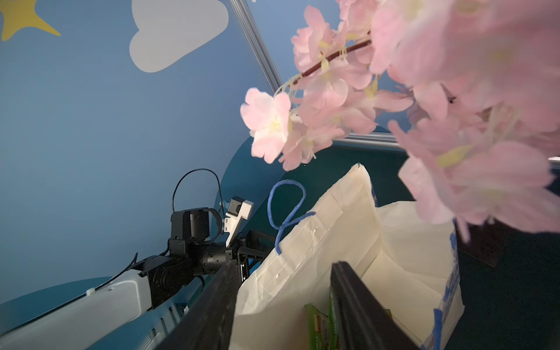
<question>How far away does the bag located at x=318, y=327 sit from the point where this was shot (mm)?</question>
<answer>Approximately 325 millimetres.</answer>
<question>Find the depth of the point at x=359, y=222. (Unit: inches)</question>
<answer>Close to 13.4 inches.</answer>
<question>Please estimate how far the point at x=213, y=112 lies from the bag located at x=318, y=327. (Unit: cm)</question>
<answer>It comes to 59.9 centimetres.</answer>
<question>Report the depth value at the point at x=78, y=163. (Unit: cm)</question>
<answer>The depth is 46.5 centimetres.</answer>
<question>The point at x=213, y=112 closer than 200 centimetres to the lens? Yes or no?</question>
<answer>Yes</answer>
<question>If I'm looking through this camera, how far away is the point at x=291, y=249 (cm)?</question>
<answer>It's roughly 28.1 centimetres from the lens.</answer>
